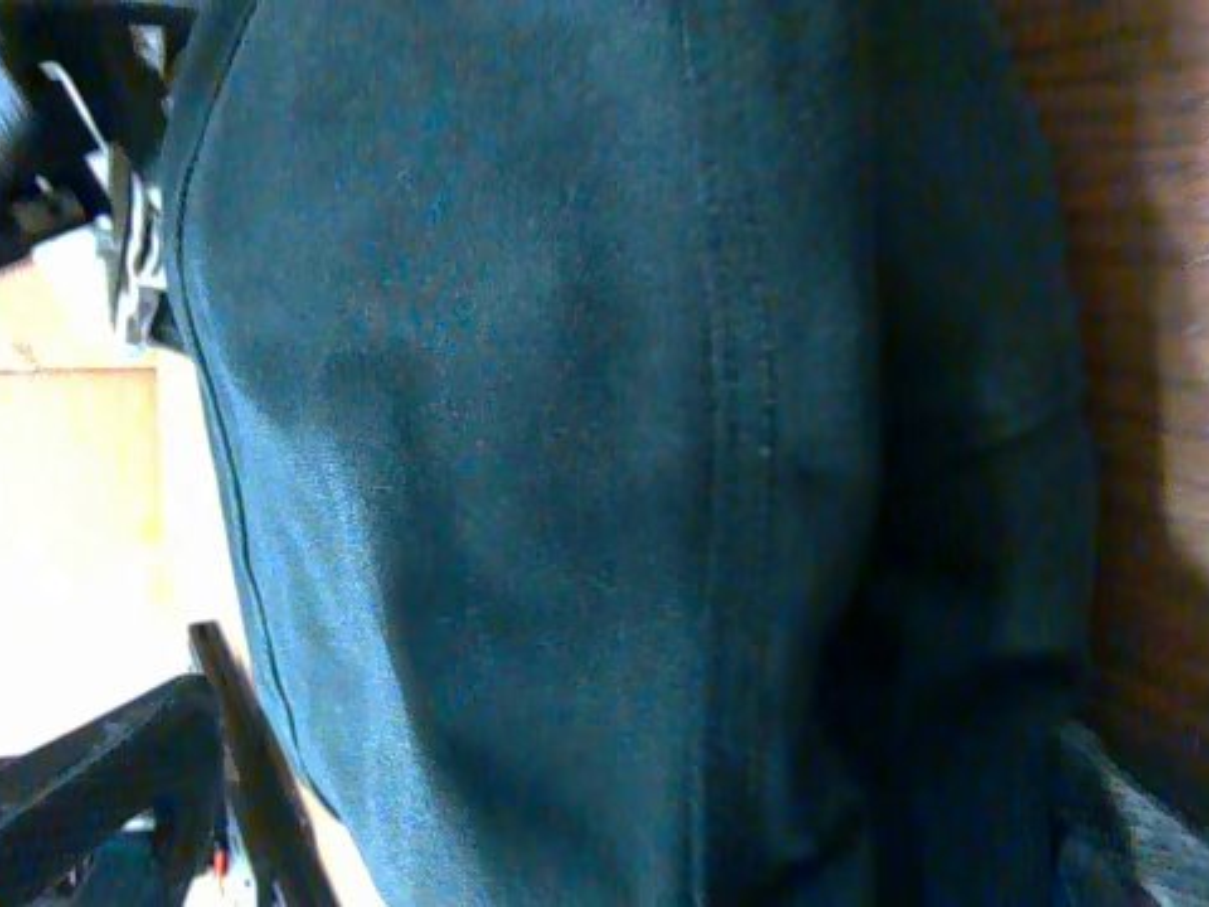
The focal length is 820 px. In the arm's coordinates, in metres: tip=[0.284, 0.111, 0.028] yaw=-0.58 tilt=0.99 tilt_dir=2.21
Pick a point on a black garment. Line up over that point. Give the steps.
Black garment: at (625, 316)
Spot straight below the gripper: (608, 749)
Error right in the image ≈ 0.005 m
Error up in the image ≈ 0.050 m
Image right, in the arm's axes = (cos(yaw), sin(yaw)) = (cos(-0.58), sin(-0.58)) = (0.836, -0.548)
Image up, in the arm's axes = (-sin(yaw), cos(yaw)) = (0.548, 0.836)
Move = error right × image right + error up × image up = 0.005 × (0.836, -0.548) + 0.050 × (0.548, 0.836) = (0.032, 0.039) m
New position = tip + move = (0.284, 0.111) + (0.032, 0.039) = (0.316, 0.150) m
Distance to move = √(0.032² + 0.039²) = 0.050 m
Already lined up (within 0.02 m)? 0.050 ≥ 0.02, so no
